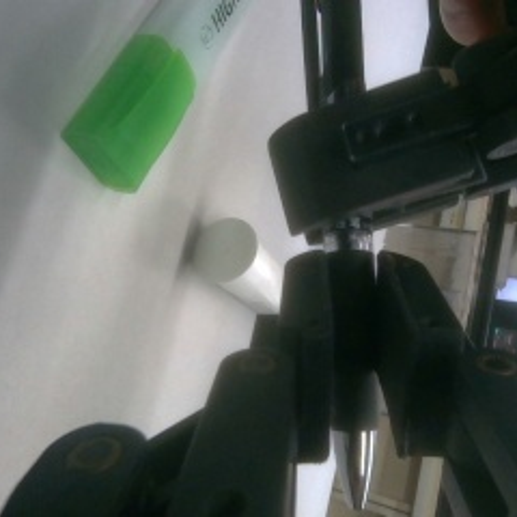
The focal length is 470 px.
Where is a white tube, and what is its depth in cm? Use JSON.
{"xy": [231, 261], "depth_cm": 17.9}
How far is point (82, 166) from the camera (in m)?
0.129
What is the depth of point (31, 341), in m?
0.122
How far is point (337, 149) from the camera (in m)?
0.081
